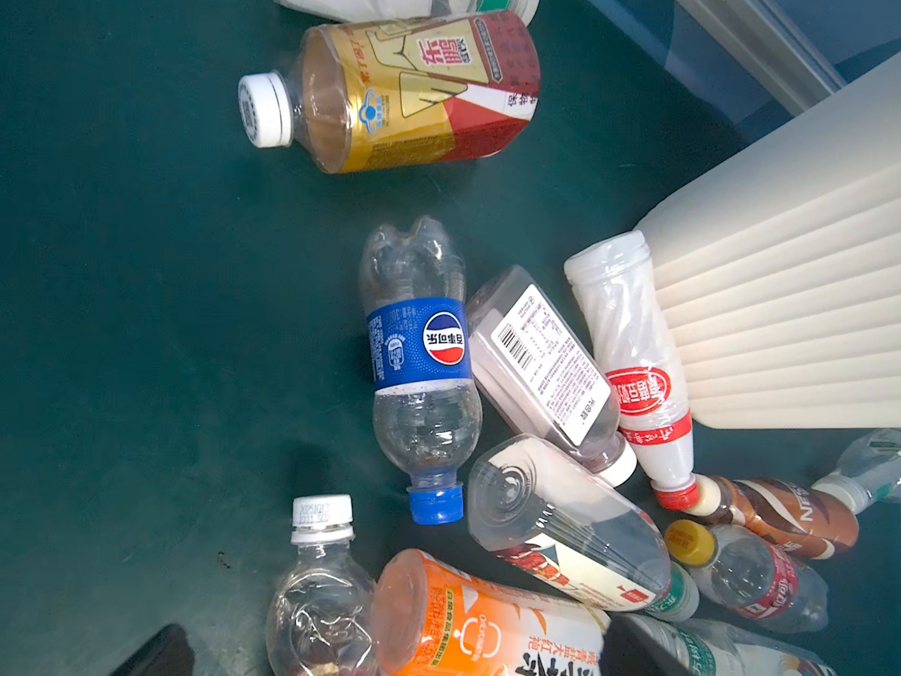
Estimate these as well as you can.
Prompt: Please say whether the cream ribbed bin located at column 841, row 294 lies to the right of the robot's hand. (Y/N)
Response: Y

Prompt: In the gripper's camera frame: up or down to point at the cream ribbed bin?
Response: up

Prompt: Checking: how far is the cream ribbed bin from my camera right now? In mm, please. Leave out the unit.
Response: 252

